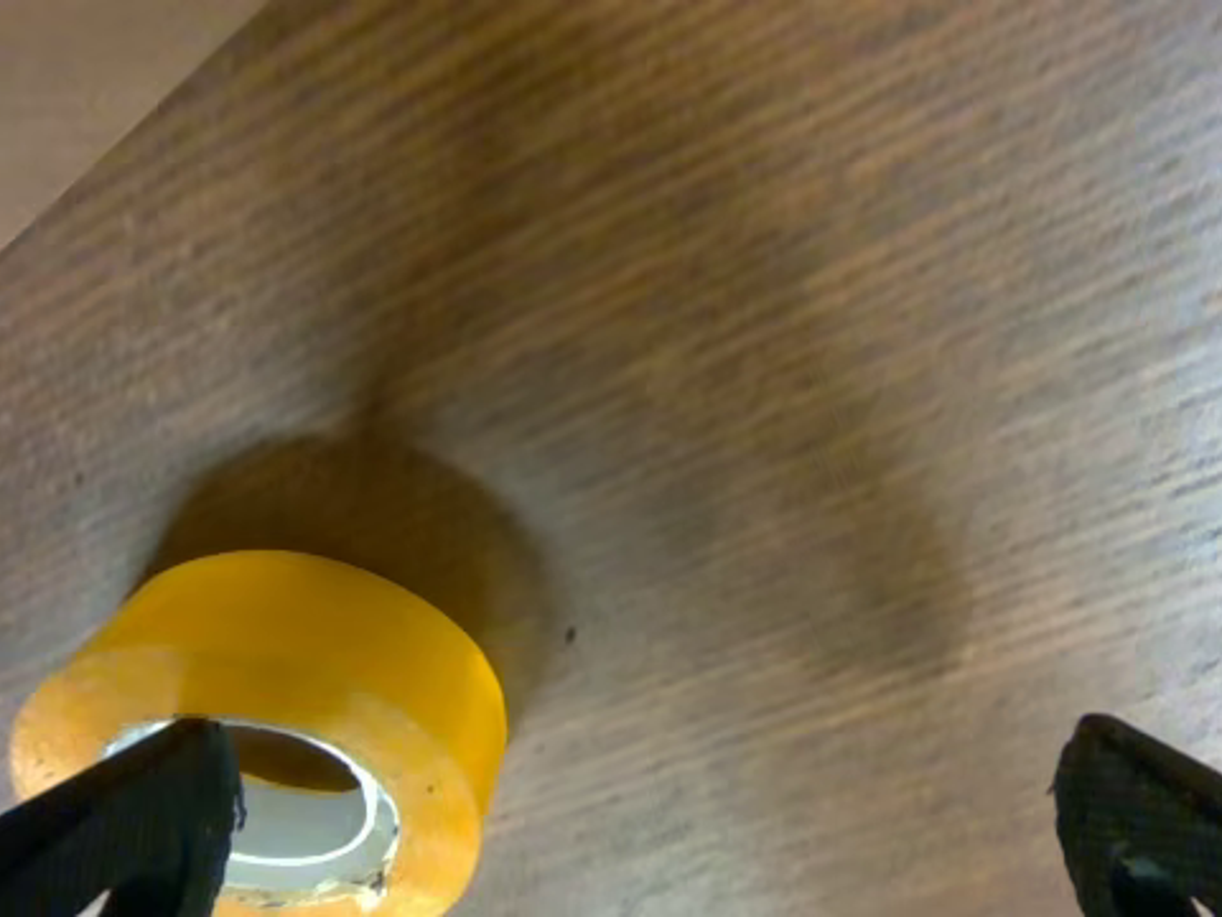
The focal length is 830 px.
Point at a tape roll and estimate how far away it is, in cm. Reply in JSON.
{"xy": [271, 640], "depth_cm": 9.3}
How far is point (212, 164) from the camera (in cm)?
8.4
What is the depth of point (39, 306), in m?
0.092
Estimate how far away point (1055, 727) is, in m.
0.115
